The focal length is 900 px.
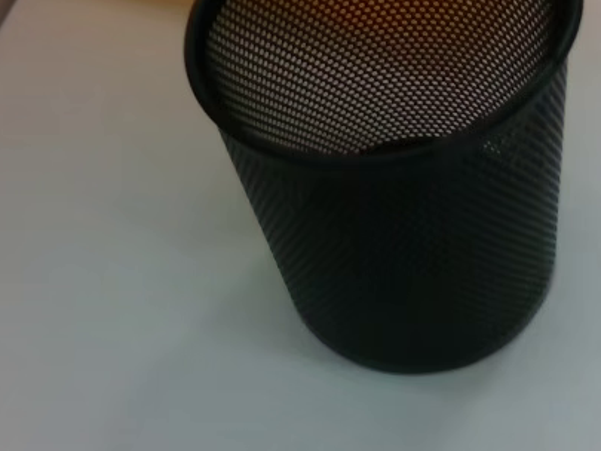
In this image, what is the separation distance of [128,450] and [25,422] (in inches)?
1.44

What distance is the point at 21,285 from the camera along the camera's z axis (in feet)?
1.001

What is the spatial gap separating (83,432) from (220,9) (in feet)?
0.442

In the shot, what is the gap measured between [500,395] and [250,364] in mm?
73

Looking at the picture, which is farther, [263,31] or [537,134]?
[263,31]

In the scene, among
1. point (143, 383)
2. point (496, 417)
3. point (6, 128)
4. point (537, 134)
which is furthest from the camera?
point (6, 128)

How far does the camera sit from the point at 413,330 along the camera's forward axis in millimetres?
237

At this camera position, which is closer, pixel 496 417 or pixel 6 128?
pixel 496 417

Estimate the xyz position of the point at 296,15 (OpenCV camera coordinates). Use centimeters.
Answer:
(-0.1, -5.4, 23.5)

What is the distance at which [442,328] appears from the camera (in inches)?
9.38

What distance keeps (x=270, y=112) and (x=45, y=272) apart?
0.108 m

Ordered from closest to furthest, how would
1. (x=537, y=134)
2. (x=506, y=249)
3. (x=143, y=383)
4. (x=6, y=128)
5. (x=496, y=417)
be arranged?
(x=537, y=134) → (x=506, y=249) → (x=496, y=417) → (x=143, y=383) → (x=6, y=128)

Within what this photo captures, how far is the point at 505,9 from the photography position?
0.224 meters

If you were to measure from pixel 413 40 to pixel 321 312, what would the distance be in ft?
0.257

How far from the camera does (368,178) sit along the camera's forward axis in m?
0.179

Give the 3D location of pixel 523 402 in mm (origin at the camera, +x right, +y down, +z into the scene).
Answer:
(60, 48, 248)

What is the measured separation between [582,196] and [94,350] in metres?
0.158

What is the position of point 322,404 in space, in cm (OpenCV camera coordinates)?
(0.6, 5.1, 25.9)

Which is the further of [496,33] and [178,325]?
[178,325]

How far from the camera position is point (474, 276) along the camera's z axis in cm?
22.4

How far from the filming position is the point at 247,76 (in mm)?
231

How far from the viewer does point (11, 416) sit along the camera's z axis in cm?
27.8

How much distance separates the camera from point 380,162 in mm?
173
